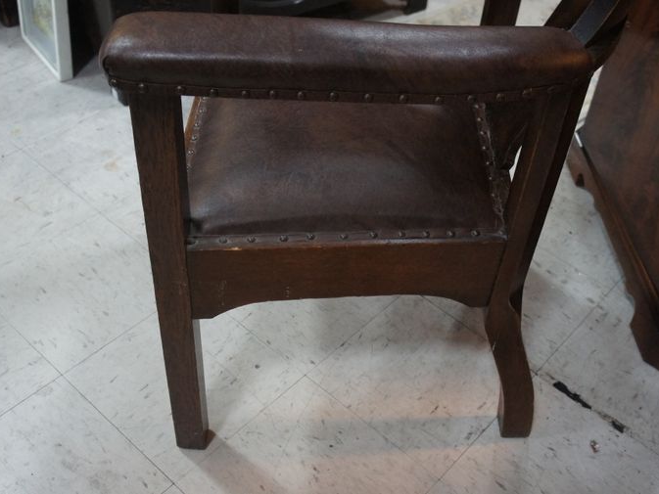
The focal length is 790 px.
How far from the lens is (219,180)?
1.03 metres

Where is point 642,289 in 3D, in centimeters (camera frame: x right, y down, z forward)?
(60, 8, 150)

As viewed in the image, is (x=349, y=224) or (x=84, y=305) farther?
(x=84, y=305)

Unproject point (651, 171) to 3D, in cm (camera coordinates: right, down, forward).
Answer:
(63, -15, 152)

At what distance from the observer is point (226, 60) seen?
798 millimetres

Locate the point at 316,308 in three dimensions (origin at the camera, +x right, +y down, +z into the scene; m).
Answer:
(-0.02, 0.12, 1.54)

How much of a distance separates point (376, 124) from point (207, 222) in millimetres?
299

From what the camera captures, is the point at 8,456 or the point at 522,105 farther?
the point at 8,456

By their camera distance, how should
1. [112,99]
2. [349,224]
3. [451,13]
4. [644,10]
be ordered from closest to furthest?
[349,224] → [644,10] → [112,99] → [451,13]

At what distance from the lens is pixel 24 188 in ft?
5.75

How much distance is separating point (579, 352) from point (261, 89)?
3.06 ft

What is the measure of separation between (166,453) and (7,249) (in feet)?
1.96

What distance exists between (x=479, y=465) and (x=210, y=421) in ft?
1.48

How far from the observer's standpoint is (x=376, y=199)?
103 centimetres

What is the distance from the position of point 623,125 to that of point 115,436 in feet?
3.80

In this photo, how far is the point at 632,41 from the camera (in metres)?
1.56

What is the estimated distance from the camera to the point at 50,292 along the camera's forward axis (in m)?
1.53

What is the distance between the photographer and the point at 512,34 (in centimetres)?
85

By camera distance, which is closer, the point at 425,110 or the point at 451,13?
the point at 425,110

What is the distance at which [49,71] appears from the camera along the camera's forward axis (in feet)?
6.95

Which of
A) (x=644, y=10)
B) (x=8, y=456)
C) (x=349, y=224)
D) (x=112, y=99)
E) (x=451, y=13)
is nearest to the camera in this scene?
(x=349, y=224)

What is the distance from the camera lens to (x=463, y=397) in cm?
140

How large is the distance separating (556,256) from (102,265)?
0.94 meters
